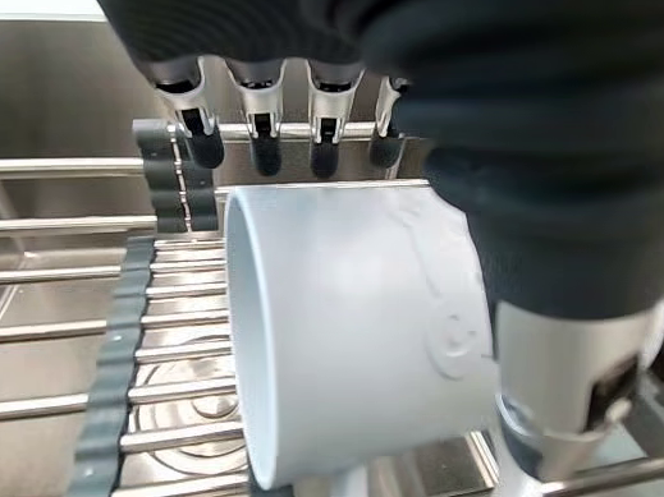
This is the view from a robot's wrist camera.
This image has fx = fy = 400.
Operator: As seen in the photo, which lies farther from the camera: the point at x=568, y=187 or the point at x=233, y=54?
Robot: The point at x=233, y=54.
Operator: Which one is more distant from the lens: the point at x=584, y=403 or the point at x=470, y=349?
Robot: The point at x=470, y=349.
Operator: Nearer to camera: the point at x=81, y=451, or the point at x=543, y=394?
Robot: The point at x=543, y=394.
Operator: distance from the point at x=81, y=451 to the point at x=233, y=54?
Robot: 131mm.
